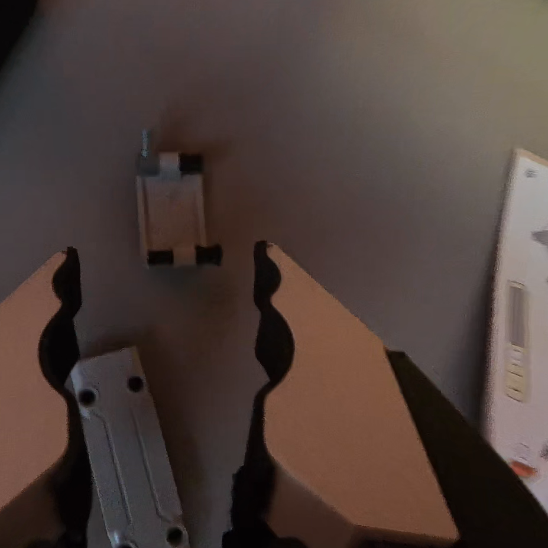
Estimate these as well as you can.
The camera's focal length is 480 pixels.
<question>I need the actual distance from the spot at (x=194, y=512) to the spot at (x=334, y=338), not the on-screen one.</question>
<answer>9.3 cm</answer>
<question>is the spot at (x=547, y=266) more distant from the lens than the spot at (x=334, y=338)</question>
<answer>Yes</answer>
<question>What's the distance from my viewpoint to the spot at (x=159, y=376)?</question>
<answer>15.9 cm</answer>
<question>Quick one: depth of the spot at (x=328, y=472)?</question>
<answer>7.2 cm</answer>
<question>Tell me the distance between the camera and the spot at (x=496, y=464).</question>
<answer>7.9 cm</answer>
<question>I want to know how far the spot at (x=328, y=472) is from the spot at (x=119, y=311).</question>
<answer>10.8 cm</answer>
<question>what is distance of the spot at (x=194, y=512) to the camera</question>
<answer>15.3 cm</answer>
